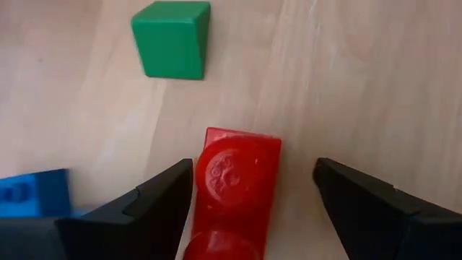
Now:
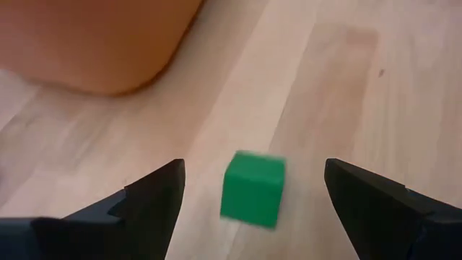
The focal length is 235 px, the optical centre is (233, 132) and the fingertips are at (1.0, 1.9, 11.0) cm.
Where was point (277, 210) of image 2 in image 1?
[203, 54]
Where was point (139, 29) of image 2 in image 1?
out of view
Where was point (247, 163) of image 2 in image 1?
[162, 9]
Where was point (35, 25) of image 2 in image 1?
out of view
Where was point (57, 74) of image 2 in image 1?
out of view
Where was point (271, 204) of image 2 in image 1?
[189, 44]
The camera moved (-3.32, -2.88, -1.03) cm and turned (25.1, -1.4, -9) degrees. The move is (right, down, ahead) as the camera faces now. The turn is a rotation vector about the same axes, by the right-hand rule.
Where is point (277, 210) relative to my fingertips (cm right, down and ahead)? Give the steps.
Same point in image 1: (203, 54)
Lens distortion: small
Without the rotation = (203, 54) rotated by (-25.1, 1.4, 9) degrees = (214, 156)
Shift in x = 214 − 277 = -63 px
Pixels from centre = 214 − 233 = -19 px
Depth = (focal length × move right − pixels from centre × move ahead) / shift = (235 × (-3.32) − (-19) × (-1.03)) / (-63) = (-780.2 − 19.57) / (-63) = -799.77 / (-63) = 12.7 cm
Right of the camera = (x − centre x) × depth / focal length = (277 − 233) × 12.7 / 235 = 2.4 cm
Down from the camera = (y − centre y) × depth / focal length = (210 − 132) × 12.7 / 235 = 4.2 cm
From the fingertips = (right, down, depth) − fingertips = (2.4, 4.2, 12.7) − (1.0, 1.9, 11.0) = (1.4, 2.3, 1.7) cm
Between the fingers? no
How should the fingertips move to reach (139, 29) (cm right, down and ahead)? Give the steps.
Same point in image 1: out of view, so can't triangulate
Estimated depth ≈ 13.7 cm
Right of the camera = (x − centre x) × depth / focal length = (139 − 233) × 13.7 / 235 = -5.5 cm
Down from the camera = (y − centre y) × depth / focal length = (29 − 132) × 13.7 / 235 = -6.0 cm
From the fingertips = (right, down, depth) − fingertips = (-5.5, -6.0, 13.7) − (1.0, 1.9, 11.0) = (-6.5, -7.9, 2.7) cm
Between the fingers? no
